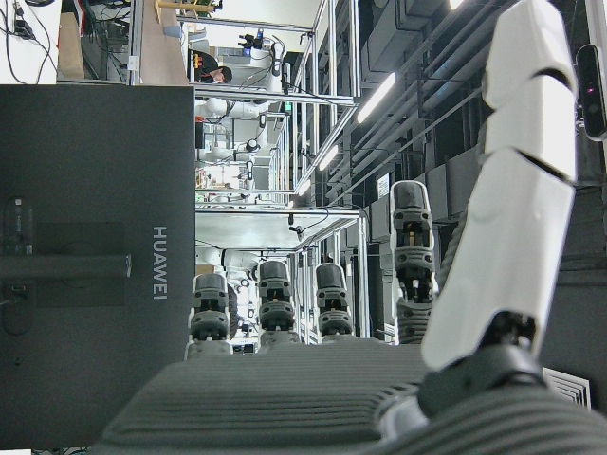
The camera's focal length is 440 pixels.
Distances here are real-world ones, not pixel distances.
- the spot at pixel x=495, y=428–the spot at pixel x=15, y=213 distance: 0.72 m
- camera depth of the spot at pixel x=433, y=289: 0.18 m
- the spot at pixel x=482, y=438 distance from lens: 0.06 m
- the spot at pixel x=495, y=428 depth from viewpoint: 0.06 m
- sensor-to-spot at pixel x=187, y=116 distance: 0.67 m
- shallower of the spot at pixel x=520, y=291 and the spot at pixel x=15, y=294: the spot at pixel x=520, y=291
- the spot at pixel x=433, y=289 ↔ the spot at pixel x=15, y=294 distance: 0.66 m
